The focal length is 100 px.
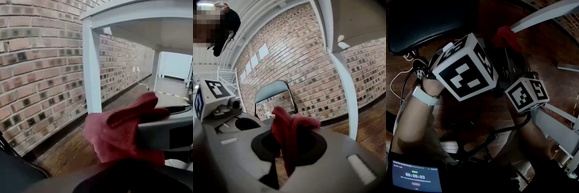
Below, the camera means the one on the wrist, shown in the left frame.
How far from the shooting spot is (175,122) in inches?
2.63

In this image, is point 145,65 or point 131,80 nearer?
point 131,80

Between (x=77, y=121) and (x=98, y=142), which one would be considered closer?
(x=98, y=142)

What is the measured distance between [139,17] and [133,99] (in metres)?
1.32

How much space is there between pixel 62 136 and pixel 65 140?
5.2 cm

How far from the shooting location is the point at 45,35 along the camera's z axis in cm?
56.9

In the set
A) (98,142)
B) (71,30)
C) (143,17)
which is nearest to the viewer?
(98,142)

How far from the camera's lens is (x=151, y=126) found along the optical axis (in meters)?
0.08

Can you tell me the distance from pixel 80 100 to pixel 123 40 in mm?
994

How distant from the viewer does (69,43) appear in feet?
2.31

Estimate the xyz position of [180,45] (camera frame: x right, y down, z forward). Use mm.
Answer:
(513, -366, 494)

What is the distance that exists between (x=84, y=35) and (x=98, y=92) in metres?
0.24

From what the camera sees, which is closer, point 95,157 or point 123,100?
point 95,157

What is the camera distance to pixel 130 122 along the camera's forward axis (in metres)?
0.09

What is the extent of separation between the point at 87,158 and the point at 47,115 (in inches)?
15.13

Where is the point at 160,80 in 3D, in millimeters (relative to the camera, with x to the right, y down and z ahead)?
(1916, -566, 2708)

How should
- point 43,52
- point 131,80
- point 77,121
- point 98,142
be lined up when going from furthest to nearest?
point 131,80 → point 77,121 → point 43,52 → point 98,142

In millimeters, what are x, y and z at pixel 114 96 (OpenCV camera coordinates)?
(238, -7, 1379)

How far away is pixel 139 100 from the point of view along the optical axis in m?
0.09

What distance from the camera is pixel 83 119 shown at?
96.2cm

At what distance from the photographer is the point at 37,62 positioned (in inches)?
22.51

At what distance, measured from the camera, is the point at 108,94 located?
1.25 metres

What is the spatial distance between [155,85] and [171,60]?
9.841 feet
